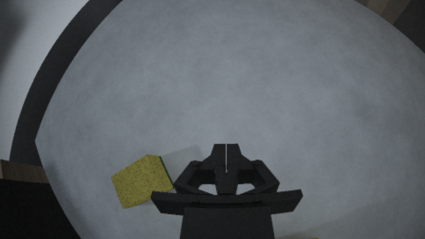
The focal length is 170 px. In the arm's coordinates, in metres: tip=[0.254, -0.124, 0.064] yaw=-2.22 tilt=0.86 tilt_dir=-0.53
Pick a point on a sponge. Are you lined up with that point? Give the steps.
Sponge: pixel (141, 181)
Spot straight below the gripper: (236, 157)
Offset right in the image ≈ -0.130 m
Offset up in the image ≈ -0.039 m
Image right, in the arm's axes = (cos(yaw), sin(yaw)) = (cos(-2.22), sin(-2.22)) = (-0.605, -0.797)
Image up, in the arm's axes = (-sin(yaw), cos(yaw)) = (0.797, -0.605)
Move = offset right × image right + offset up × image up = -0.130 × (-0.605, -0.797) + (-0.039) × (0.797, -0.605) = (0.048, 0.127) m
Target = tip + move = (0.254, -0.124) + (0.048, 0.127) = (0.302, 0.003) m
Distance to move = √(0.048² + 0.127²) = 0.136 m
Lined up (within 0.02 m)? 0.136 ≥ 0.02, so no
